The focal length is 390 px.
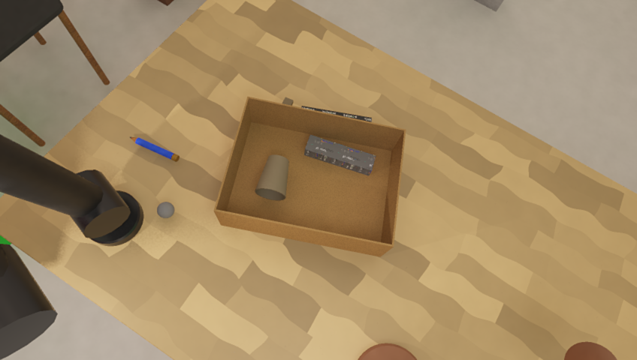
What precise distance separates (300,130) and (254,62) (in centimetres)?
26.4

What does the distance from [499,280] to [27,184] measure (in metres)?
1.00

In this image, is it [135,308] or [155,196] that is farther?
[155,196]

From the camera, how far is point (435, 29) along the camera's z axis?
212.0 centimetres

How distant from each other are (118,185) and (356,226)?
60.0cm

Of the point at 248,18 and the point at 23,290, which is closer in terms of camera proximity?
the point at 23,290

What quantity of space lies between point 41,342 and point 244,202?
3.380 feet

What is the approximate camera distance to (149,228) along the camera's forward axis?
3.102 feet

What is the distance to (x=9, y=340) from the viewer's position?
18.25 inches

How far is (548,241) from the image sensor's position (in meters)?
1.04

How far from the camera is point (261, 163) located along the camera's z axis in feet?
3.39

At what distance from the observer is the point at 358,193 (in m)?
1.03

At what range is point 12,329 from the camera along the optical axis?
448 mm

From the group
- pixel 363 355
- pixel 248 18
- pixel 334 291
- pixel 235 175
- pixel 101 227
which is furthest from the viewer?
pixel 248 18

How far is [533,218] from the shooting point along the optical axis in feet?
3.46

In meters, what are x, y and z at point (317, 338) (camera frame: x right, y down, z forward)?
(-0.003, 0.359, 0.892)

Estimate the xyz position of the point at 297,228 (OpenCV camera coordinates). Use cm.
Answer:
(-4.7, 10.6, 86.6)
